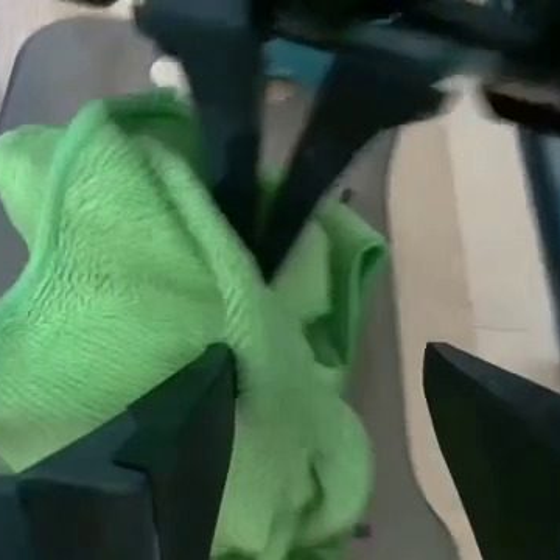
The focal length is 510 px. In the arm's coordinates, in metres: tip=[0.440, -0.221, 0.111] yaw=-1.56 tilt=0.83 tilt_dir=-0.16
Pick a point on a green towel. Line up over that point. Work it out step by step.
Green towel: pixel (140, 288)
Spot straight below the gripper: (258, 452)
Gap right in the image ≈ -0.043 m
Gap up in the image ≈ 0.023 m
Image right, in the arm's axes = (cos(yaw), sin(yaw)) = (cos(-1.56), sin(-1.56)) = (0.011, -1.000)
Image up, in the arm's axes = (-sin(yaw), cos(yaw)) = (1.000, 0.011)
Move = gap right · image right + gap up · image up = -0.043 · (0.011, -1.000) + 0.023 · (1.000, 0.011) = (0.023, 0.043) m
New position = tip + move = (0.440, -0.221) + (0.023, 0.043) = (0.463, -0.178) m
Distance to move = √(0.023² + 0.043²) = 0.049 m
Lined up before the move (within 0.02 m)? 0.049 ≥ 0.02, so no
